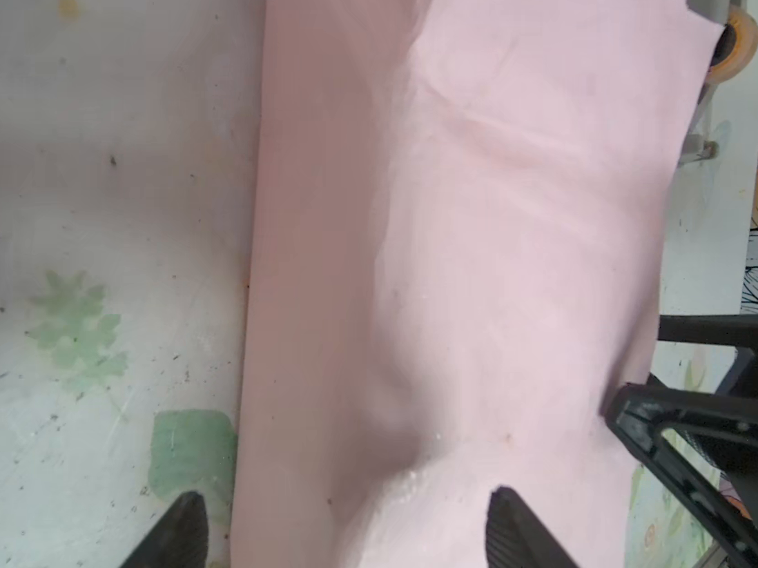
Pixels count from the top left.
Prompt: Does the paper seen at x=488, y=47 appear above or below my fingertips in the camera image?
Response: above

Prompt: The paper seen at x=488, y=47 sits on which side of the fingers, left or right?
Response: right

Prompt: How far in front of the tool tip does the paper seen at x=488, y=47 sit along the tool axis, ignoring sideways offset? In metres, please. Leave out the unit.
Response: 0.043

